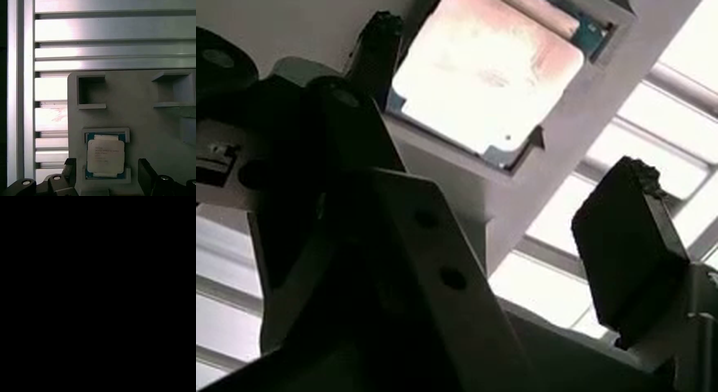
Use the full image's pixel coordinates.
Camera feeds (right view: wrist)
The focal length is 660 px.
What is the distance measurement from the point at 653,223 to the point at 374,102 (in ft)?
0.201

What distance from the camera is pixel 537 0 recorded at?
0.555 ft

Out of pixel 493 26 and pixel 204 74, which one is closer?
pixel 204 74

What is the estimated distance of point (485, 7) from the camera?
0.551ft

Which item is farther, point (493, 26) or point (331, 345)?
point (493, 26)

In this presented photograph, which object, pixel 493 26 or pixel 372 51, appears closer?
pixel 372 51

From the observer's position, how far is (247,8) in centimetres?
18.5

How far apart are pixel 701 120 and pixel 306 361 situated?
0.576ft

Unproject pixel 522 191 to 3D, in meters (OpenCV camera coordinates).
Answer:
(0.022, -0.002, 0.221)

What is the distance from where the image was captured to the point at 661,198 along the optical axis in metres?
0.142

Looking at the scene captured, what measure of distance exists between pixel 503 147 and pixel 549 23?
0.129 feet

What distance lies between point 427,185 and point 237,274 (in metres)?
0.183

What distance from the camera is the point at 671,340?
0.355ft

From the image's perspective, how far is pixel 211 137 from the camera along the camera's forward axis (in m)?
0.097

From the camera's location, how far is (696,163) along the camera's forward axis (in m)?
0.223

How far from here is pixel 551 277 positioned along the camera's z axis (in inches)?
10.04

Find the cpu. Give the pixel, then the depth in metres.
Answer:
(483, 69), 0.178 metres

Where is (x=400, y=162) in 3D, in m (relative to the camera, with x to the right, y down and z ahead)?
(-0.009, -0.005, 0.102)
